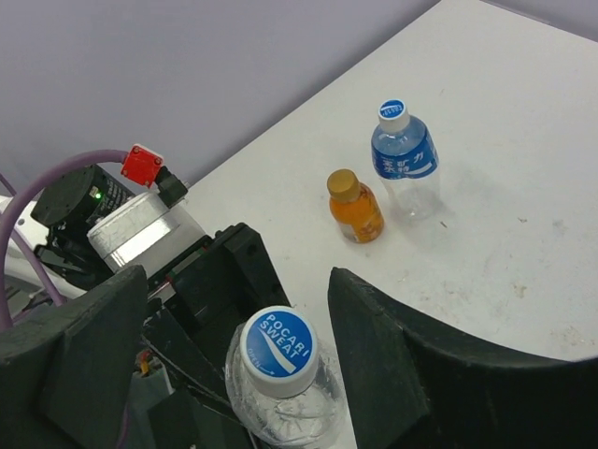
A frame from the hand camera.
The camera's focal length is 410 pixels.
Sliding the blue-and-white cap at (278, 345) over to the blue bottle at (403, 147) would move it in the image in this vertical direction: up.
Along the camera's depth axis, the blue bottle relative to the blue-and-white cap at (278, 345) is farther.
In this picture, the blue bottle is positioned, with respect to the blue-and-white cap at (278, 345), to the right.
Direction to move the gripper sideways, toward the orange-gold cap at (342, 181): right.
